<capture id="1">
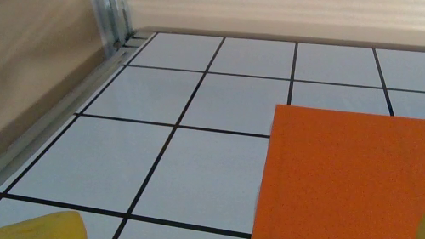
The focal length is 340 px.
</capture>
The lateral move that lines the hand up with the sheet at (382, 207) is 0.10 m right.
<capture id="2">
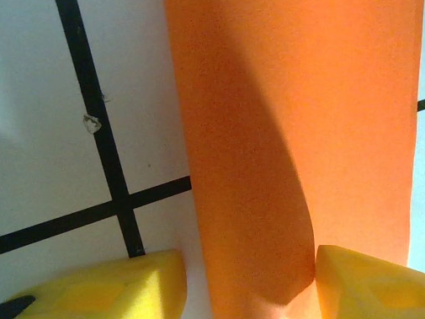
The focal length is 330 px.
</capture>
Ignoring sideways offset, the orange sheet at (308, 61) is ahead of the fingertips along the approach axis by 0.02 m.
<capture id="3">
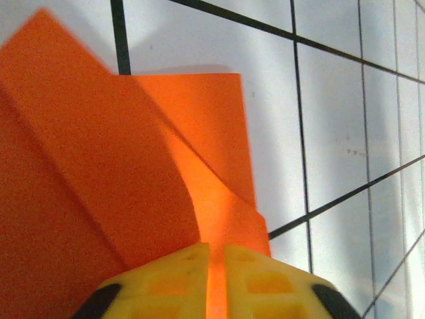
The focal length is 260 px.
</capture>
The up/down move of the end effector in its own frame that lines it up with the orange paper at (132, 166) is 0.03 m up.
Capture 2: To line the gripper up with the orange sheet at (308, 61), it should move 0.02 m right and 0.05 m up.
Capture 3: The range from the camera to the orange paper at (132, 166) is 0.08 m.
